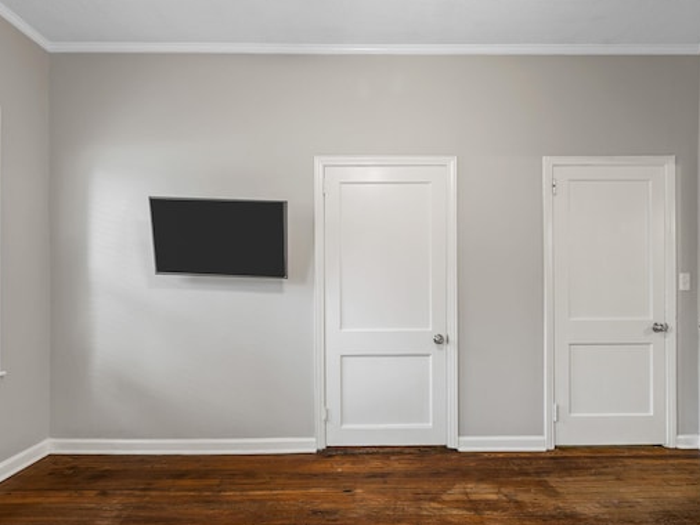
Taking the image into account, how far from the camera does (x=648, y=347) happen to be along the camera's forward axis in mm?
3503

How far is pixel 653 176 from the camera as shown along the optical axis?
3.55 m

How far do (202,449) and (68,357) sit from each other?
115cm

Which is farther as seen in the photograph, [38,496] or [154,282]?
[154,282]

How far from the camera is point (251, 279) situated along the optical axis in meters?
3.44

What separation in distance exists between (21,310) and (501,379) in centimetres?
327

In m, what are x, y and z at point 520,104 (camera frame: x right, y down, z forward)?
(1.21, -1.12, 3.56)

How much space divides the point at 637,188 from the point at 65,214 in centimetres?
403

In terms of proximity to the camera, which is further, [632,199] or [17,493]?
[632,199]

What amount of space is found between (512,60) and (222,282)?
2.58 m

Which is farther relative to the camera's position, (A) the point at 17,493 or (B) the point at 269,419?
(B) the point at 269,419

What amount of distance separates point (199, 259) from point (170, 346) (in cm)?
66

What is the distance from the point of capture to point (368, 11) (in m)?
3.07

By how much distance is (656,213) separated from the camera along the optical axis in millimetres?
3528

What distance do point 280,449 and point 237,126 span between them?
2294 mm

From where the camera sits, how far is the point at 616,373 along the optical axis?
3.49 metres

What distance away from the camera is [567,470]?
3.08m

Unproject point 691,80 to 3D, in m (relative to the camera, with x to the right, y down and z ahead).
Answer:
(2.43, -1.29, 3.60)

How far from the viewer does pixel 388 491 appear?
9.05 feet

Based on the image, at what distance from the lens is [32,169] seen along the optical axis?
3.28 metres

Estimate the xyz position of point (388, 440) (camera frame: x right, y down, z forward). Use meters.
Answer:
(0.27, 1.26, 3.42)
